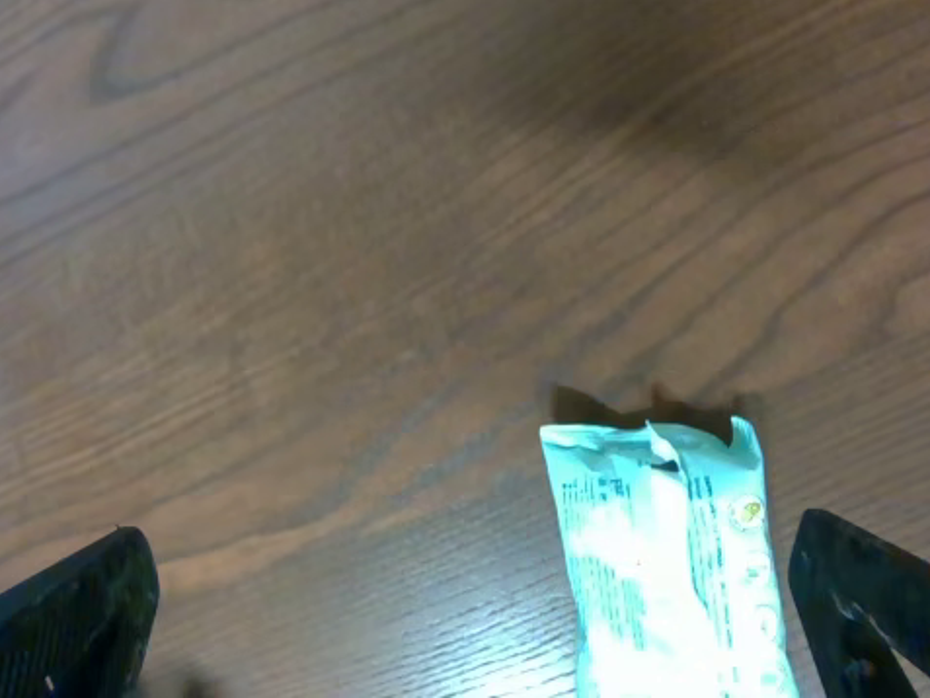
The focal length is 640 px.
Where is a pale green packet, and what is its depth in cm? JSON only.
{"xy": [661, 492], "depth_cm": 21.9}
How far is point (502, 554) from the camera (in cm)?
25.9
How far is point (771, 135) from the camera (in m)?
0.237
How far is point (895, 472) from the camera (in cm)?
22.2
